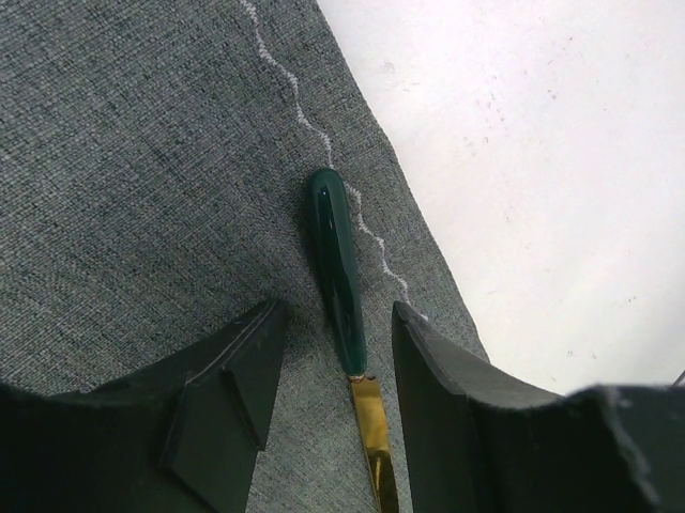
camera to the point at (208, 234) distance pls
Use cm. 13
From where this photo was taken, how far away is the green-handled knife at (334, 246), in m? 0.14
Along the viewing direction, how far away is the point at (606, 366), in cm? 28
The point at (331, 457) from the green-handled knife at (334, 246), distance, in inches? 4
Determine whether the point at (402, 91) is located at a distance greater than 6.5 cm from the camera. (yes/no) yes
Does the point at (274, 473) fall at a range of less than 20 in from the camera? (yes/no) yes
